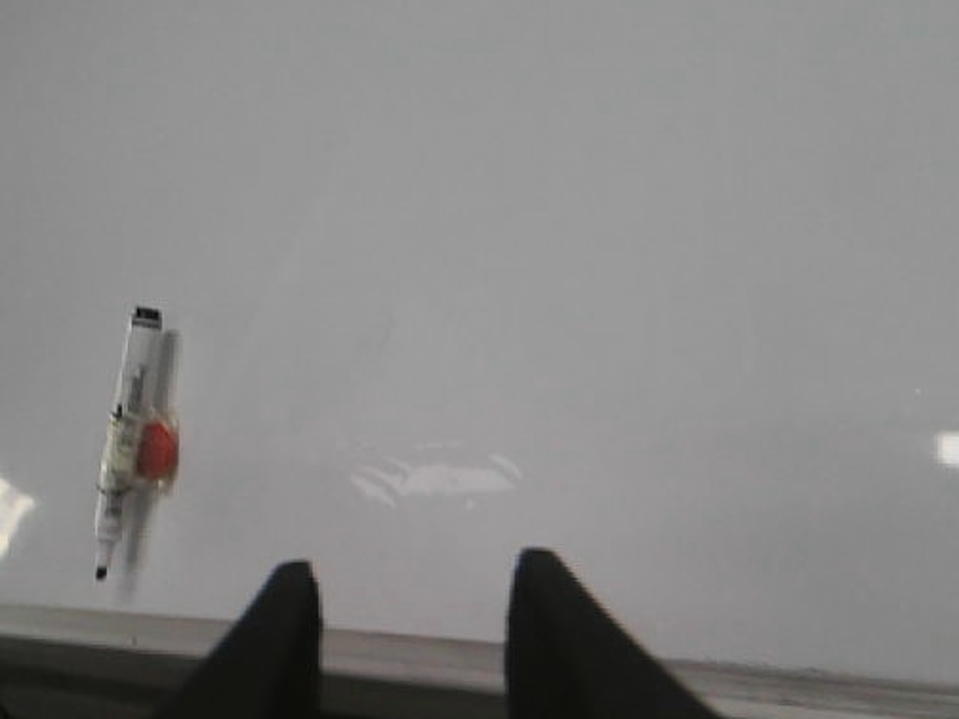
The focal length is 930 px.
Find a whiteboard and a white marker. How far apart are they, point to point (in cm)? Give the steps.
Whiteboard: at (595, 246), depth: about 34.6 cm
White marker: at (134, 393), depth: about 46.1 cm
Difference across the image: about 21.3 cm
Depth difference = 46.1 - 34.6 = 11.5 cm
Straight-line distance = sqrt(difference across the image^2 + depth difference^2) = sqrt(21.3^2 + 11.5^2) = 24.2 cm
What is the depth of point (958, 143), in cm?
28.1
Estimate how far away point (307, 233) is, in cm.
42.8
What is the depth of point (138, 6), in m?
0.506
